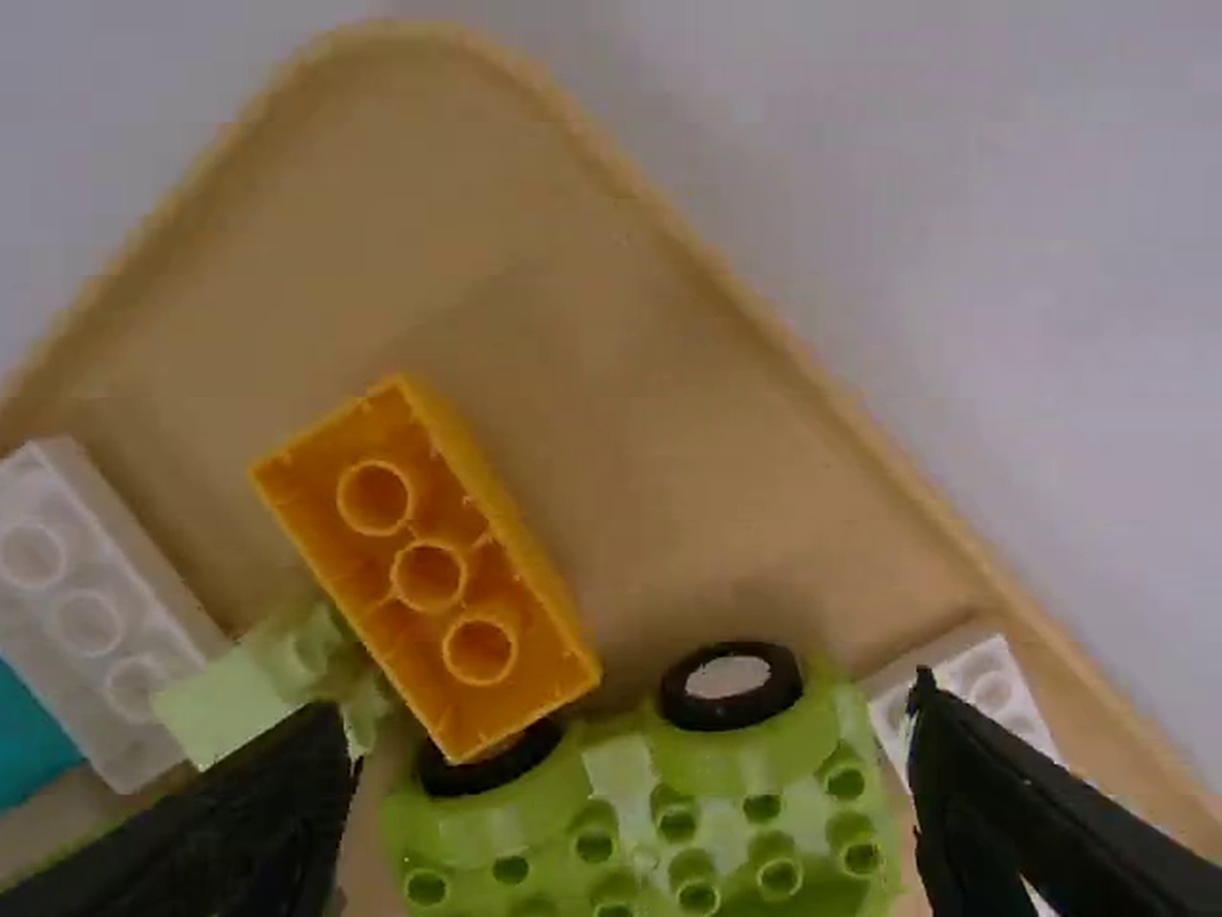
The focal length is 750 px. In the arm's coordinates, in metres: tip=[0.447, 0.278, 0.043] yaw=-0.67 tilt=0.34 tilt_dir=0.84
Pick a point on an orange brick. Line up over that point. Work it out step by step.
Orange brick: pixel (384, 495)
Where the gripper would land: (624, 597)
Error right in the picture: about -0.042 m
Error up in the picture: about 0.025 m
Picture right, in the arm's axes = (cos(yaw), sin(yaw)) = (cos(-0.67), sin(-0.67)) = (0.784, -0.621)
Picture up, in the arm's axes = (-sin(yaw), cos(yaw)) = (0.621, 0.784)
Move = error right * picture right + error up * picture up = -0.042 * (0.784, -0.621) + 0.025 * (0.621, 0.784) = (-0.017, 0.046) m
Goal = tip + move = (0.447, 0.278) + (-0.017, 0.046) = (0.430, 0.324) m
Distance to move = sqrt((-0.017)^2 + 0.046^2) = 0.049 m
Lined up before the move (within 0.02 m)? 0.049 >= 0.02, so no
